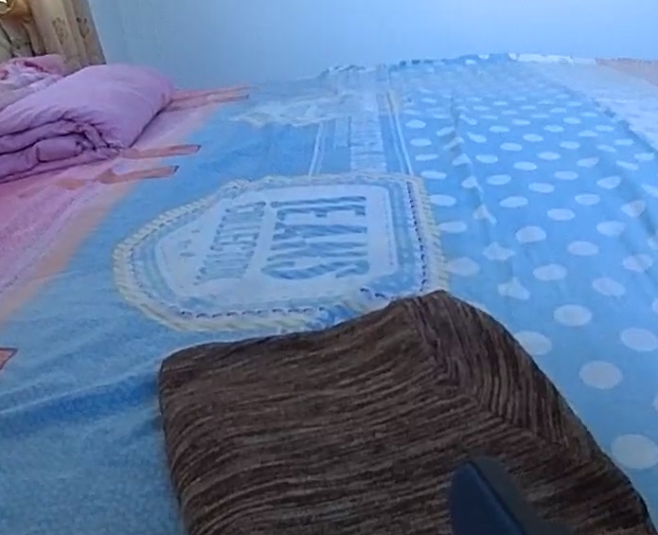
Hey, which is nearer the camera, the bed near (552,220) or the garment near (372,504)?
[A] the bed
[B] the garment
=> B
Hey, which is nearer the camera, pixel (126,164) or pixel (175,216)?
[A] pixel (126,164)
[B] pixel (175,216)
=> B
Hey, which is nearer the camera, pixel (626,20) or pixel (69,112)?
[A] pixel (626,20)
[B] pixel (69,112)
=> B
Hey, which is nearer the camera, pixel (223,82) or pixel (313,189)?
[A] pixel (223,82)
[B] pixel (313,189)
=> B
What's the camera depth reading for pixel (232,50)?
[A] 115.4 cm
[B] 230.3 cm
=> B
